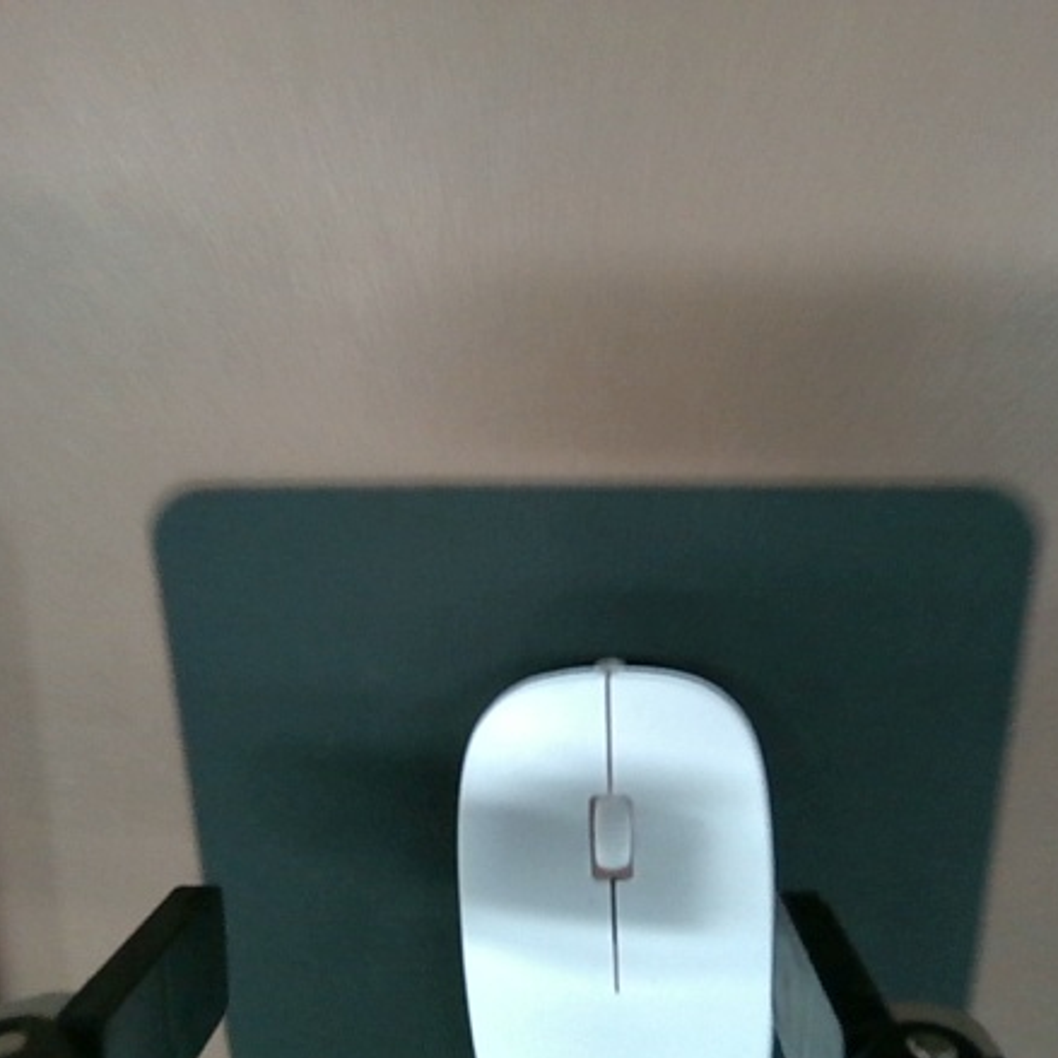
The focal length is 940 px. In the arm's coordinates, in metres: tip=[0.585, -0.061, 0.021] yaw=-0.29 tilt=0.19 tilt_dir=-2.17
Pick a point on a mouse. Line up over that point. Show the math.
Mouse: at (615, 904)
Where the gripper would land: (504, 907)
Offset right in the picture ≈ 0.021 m
Offset up in the picture ≈ 0.001 m
Picture right, in the arm's axes = (cos(yaw), sin(yaw)) = (cos(-0.29), sin(-0.29)) = (0.958, -0.286)
Picture up, in the arm's axes = (-sin(yaw), cos(yaw)) = (0.286, 0.958)
Move = offset right × picture right + offset up × picture up = 0.021 × (0.958, -0.286) + 0.001 × (0.286, 0.958) = (0.020, -0.005) m
New position = tip + move = (0.585, -0.061) + (0.020, -0.005) = (0.605, -0.066) m
Distance to move = √(0.020² + (-0.005)²) = 0.021 m
Lined up already (within 0.02 m)? 0.021 ≥ 0.02, so no
